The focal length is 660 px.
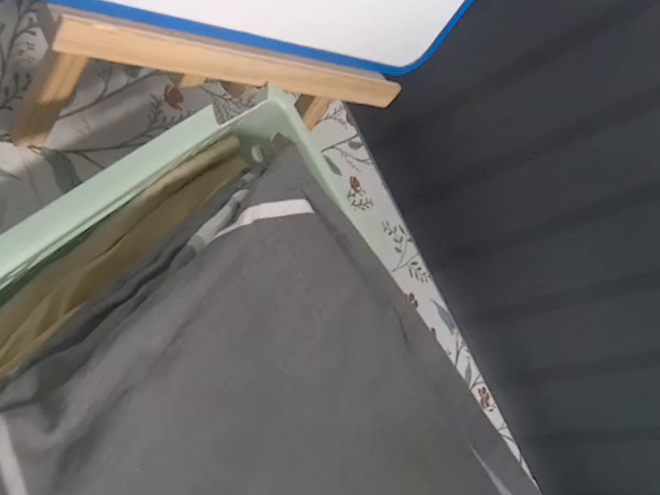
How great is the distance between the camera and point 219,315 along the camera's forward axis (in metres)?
0.27

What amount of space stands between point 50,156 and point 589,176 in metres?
0.39

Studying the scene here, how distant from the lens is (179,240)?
26.3cm

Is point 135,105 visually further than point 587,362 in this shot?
No

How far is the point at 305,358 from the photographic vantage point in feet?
0.99

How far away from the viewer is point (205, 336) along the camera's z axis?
260 mm

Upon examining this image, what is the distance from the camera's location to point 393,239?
0.52 m

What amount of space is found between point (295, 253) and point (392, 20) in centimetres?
14.5

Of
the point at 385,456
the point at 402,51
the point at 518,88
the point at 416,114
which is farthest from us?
the point at 416,114

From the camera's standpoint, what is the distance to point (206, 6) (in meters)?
0.29

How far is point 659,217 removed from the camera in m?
0.51

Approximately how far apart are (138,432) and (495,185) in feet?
1.32

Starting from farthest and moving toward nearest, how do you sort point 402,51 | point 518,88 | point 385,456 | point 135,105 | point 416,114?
point 416,114
point 518,88
point 402,51
point 135,105
point 385,456

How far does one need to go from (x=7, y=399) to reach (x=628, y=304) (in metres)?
0.47

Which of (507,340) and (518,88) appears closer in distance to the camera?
(518,88)

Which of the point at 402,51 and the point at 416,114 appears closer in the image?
the point at 402,51

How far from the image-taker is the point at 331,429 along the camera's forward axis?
30.5 centimetres

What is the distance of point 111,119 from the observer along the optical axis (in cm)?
35.0

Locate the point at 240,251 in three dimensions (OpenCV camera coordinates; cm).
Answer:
(-4.1, 0.2, 28.5)

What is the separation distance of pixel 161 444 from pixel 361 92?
0.731ft

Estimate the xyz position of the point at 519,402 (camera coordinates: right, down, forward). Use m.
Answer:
(0.154, 0.125, 0.625)

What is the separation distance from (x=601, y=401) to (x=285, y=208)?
38.2cm

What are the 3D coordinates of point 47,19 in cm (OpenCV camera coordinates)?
(-11.5, -8.7, 24.7)
